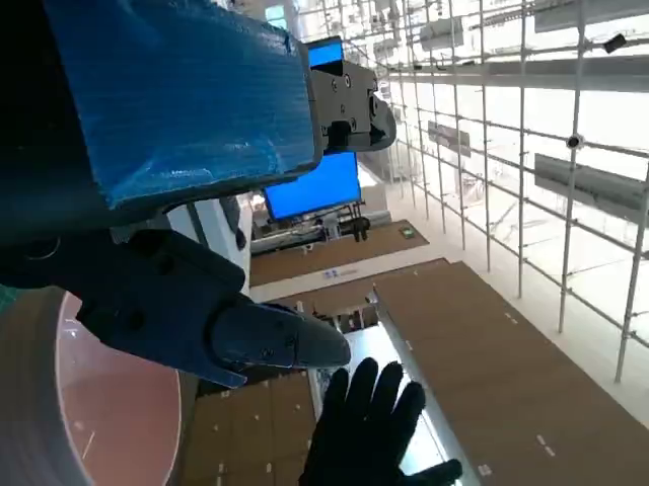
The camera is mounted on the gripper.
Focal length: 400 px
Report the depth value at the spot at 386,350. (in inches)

133.4 in

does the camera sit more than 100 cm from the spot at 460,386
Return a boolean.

true

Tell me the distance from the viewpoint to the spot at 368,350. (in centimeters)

342.3 cm

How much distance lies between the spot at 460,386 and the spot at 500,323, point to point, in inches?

29.0 in

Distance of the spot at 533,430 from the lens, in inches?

93.0 in

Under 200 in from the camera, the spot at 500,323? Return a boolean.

true

